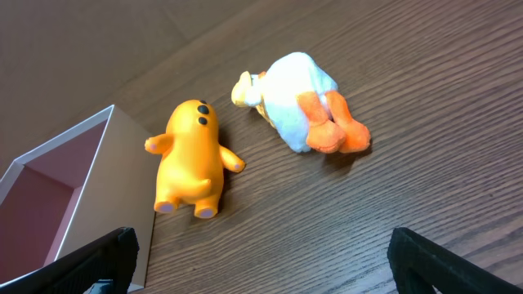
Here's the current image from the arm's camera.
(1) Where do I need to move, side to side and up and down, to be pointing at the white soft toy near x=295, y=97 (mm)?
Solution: right by 30 millimeters, then up by 15 millimeters
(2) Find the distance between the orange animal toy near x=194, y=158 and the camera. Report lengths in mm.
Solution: 256 millimeters
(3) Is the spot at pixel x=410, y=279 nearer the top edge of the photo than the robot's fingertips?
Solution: no
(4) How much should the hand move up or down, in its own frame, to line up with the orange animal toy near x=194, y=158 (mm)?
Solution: down by 46 millimeters
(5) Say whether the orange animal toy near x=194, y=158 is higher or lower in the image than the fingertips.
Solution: higher
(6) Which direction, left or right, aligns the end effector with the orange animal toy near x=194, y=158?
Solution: left
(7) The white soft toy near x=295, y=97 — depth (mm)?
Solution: 226 millimeters
